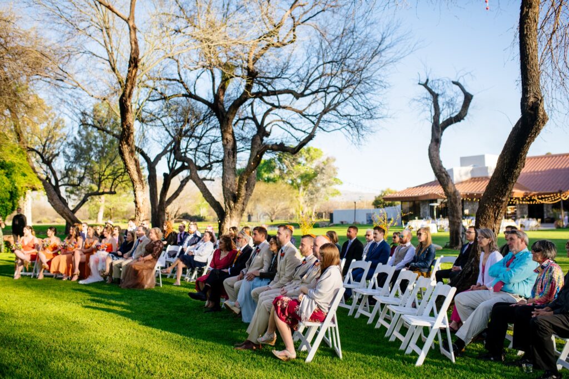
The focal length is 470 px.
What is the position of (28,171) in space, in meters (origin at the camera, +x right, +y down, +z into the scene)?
(-10.17, -0.70, 18.84)

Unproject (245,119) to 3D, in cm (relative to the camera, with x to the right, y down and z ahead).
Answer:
(-159, -283, 1923)

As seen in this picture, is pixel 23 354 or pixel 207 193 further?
pixel 207 193

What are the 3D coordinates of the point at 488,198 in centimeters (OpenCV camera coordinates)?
(308, 13, 715)

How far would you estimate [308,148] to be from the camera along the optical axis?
5853 cm

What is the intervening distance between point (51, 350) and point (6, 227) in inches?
1358

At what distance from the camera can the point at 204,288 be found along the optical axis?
313 inches

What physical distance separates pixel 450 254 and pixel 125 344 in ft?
40.0

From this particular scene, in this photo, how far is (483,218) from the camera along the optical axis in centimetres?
716

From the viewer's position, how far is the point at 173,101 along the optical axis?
59.0 ft

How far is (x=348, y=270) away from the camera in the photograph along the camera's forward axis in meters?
8.08

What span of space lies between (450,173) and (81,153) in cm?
2972

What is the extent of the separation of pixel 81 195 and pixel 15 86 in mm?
24395

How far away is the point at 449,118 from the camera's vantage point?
51.6 ft

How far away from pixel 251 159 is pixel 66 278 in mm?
7032

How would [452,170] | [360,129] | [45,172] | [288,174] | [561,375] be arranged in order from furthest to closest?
[288,174] → [452,170] → [45,172] → [360,129] → [561,375]

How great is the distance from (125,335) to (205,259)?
4.54 meters

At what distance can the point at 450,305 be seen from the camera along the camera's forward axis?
7.34 metres

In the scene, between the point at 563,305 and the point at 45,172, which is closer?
the point at 563,305

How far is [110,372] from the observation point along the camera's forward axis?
14.5ft

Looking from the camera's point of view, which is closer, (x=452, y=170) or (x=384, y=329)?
(x=384, y=329)

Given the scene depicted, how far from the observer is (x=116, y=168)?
94.1 ft

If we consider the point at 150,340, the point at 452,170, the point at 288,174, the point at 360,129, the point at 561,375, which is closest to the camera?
the point at 561,375
